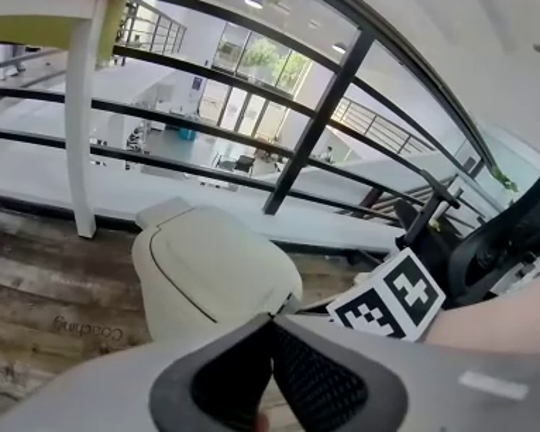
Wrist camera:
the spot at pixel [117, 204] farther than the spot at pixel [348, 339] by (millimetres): 607
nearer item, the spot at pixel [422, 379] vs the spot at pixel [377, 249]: spot at pixel [422, 379]
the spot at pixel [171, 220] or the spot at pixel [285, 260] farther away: spot at pixel [285, 260]
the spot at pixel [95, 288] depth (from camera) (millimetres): 536
